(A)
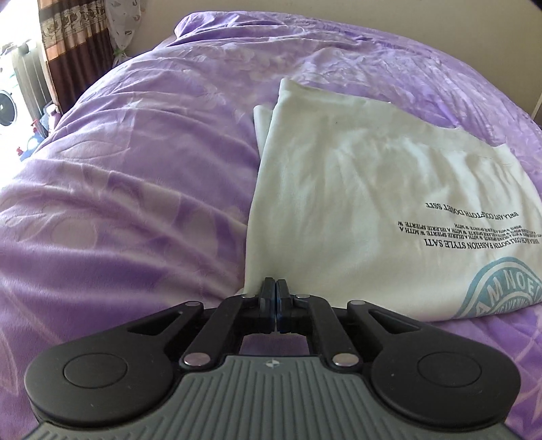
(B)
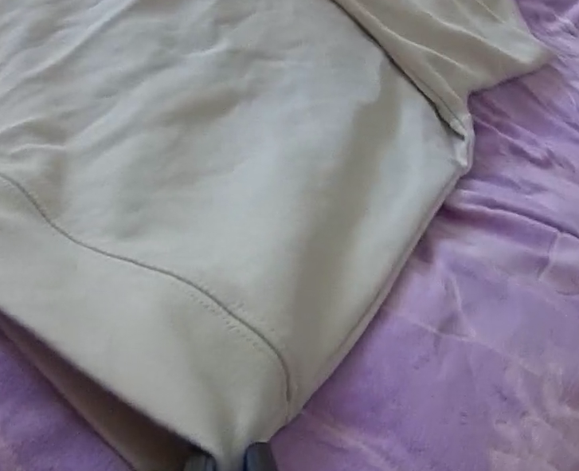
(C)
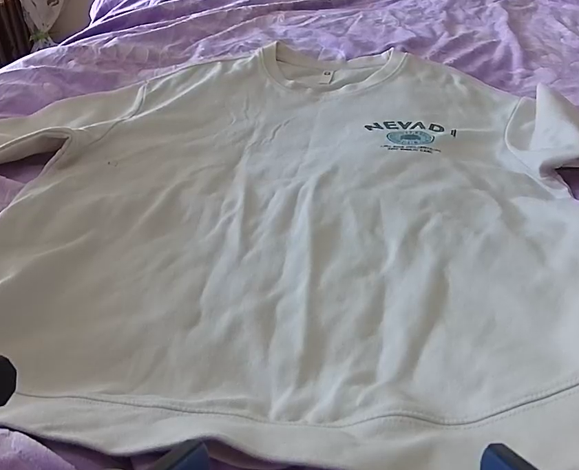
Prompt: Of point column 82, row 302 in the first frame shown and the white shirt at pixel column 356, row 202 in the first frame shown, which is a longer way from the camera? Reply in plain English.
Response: The white shirt at pixel column 356, row 202 in the first frame shown, I'd say.

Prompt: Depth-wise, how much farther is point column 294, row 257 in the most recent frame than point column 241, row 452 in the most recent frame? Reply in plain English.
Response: The gap is 15.6cm.

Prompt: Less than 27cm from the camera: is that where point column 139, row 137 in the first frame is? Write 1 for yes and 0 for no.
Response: 1

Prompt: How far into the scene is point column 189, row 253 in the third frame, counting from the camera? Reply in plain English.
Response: Its depth is about 37.8cm.

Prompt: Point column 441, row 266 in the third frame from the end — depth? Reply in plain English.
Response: Somewhere near 16.4cm.

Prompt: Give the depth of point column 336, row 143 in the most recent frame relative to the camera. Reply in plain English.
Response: Point column 336, row 143 in the most recent frame sits about 50.5cm away.

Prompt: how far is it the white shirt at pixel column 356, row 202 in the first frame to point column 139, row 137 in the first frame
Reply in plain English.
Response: Approximately 19.3cm.

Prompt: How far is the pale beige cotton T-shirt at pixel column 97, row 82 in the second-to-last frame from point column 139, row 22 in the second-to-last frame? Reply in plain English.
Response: My estimate is 5.5cm.

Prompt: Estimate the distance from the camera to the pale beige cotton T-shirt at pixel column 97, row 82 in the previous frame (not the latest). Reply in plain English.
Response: Approximately 29.5cm.

